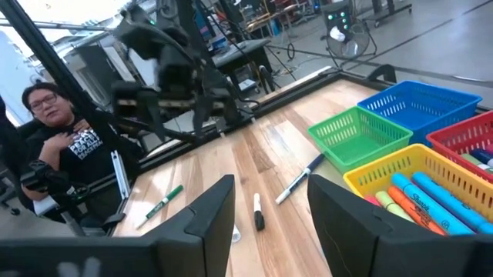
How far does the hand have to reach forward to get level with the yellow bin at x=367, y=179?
The yellow bin at x=367, y=179: 20.6 centimeters.
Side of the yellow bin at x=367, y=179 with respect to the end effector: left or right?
Should be right.
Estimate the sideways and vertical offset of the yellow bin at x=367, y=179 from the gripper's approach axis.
Shift 15.4 centimeters right and 11.6 centimeters down.
